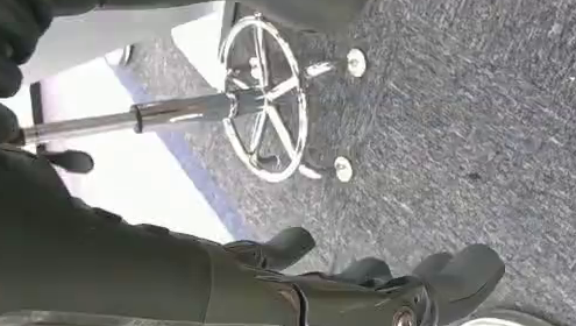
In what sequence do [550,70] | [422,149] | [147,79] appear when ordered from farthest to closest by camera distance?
[147,79]
[422,149]
[550,70]

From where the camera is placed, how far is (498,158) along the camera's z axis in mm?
613

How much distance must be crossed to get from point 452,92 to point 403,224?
24.8 cm

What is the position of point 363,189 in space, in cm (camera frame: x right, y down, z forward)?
(13.1, 4.5, 85.4)

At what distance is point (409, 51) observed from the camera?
68.5 centimetres

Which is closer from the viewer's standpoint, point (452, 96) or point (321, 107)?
point (452, 96)

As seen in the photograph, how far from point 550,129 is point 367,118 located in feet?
1.024

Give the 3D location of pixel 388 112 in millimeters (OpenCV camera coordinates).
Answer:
(154, -77, 754)

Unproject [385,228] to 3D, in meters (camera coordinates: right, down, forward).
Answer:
(0.166, 0.110, 0.837)

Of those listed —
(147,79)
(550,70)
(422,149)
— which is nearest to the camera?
(550,70)

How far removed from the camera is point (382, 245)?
85.3 centimetres

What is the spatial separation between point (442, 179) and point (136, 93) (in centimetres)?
114.5

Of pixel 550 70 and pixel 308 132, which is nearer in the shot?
pixel 550 70

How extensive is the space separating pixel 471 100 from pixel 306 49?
13.61 inches

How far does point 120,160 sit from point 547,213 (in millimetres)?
1556

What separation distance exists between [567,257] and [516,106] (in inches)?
7.63

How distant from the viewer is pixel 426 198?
2.425 ft

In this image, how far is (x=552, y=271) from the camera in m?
0.593

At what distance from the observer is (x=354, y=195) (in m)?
0.880

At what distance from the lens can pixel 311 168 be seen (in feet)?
3.104

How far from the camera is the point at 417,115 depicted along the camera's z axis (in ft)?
2.321

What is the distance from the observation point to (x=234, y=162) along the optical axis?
1.216 metres
